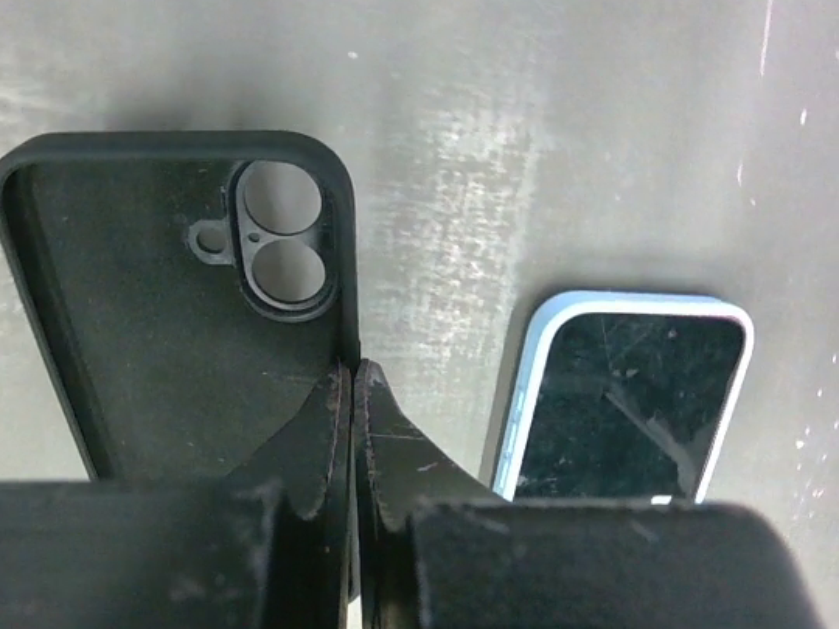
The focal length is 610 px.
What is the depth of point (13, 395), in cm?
17.7
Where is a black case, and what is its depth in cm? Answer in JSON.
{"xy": [174, 370], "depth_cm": 16.6}
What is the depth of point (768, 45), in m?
0.176
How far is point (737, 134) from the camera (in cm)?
18.3
